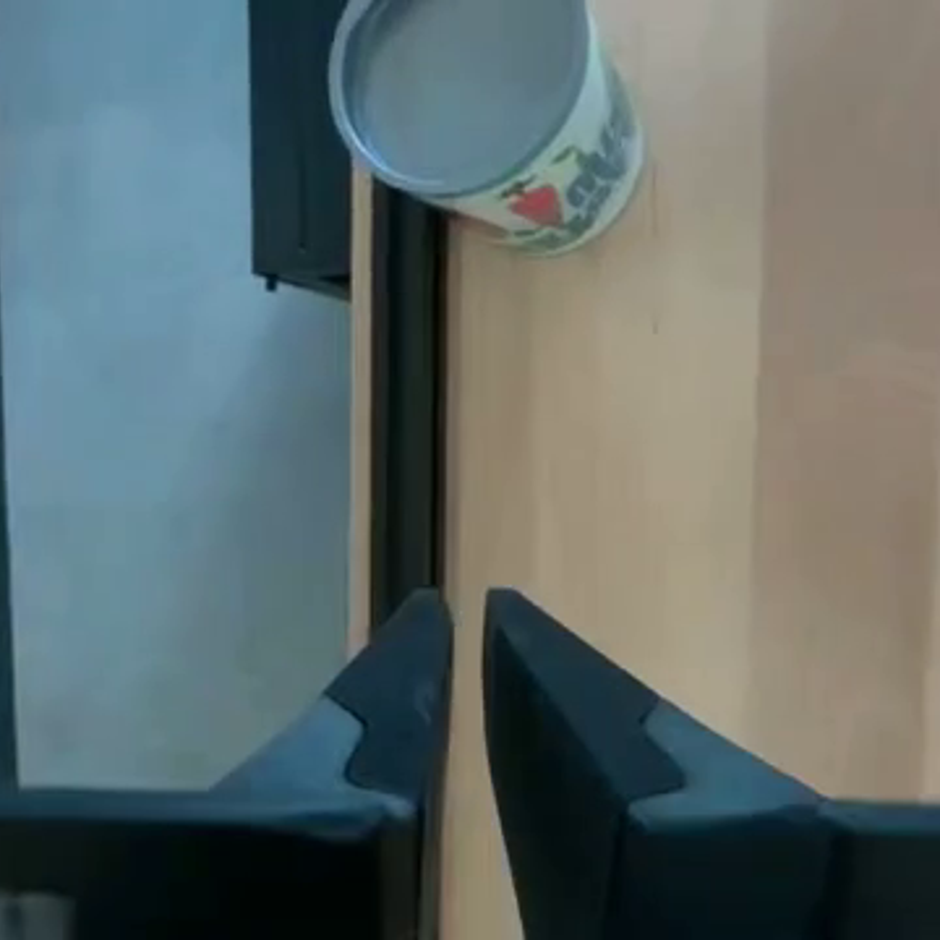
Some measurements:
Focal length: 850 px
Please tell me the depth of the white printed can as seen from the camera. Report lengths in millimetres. The camera is 225 mm from the white printed can.
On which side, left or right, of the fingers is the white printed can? I'm going with right.
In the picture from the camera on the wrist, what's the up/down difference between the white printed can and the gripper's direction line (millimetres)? Just 47 mm up.
